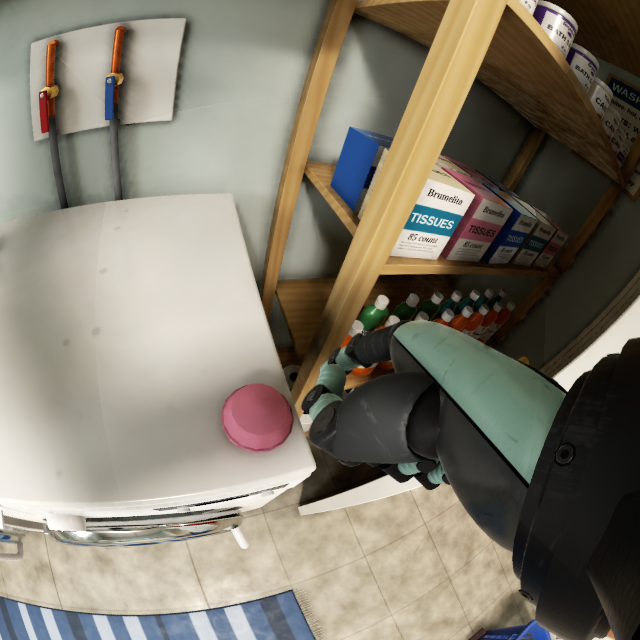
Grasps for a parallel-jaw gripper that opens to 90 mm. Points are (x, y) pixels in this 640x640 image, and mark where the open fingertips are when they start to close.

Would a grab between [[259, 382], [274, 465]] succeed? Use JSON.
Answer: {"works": true}

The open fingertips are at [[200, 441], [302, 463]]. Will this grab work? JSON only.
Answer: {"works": false, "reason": "slips"}

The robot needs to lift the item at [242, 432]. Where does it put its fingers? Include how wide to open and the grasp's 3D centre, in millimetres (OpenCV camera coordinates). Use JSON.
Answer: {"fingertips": [[209, 410], [303, 432]], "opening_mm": 87, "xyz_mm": [-57, 92, 240]}

